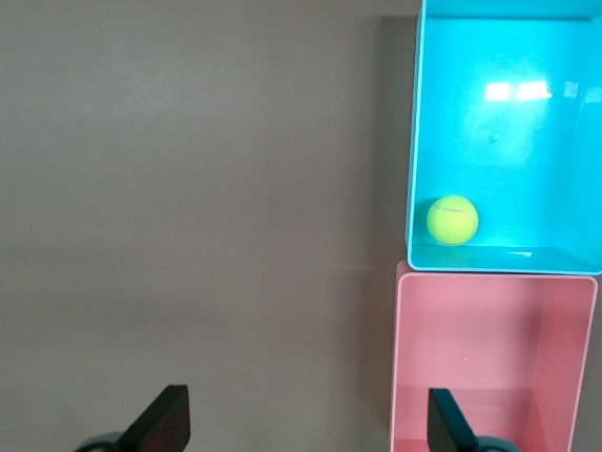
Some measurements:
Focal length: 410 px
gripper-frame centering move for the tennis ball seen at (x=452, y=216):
Right 6.2 inches, up 2.4 inches.
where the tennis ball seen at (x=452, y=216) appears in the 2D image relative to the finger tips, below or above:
Above.
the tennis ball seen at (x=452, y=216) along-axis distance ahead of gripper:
14.2 inches.
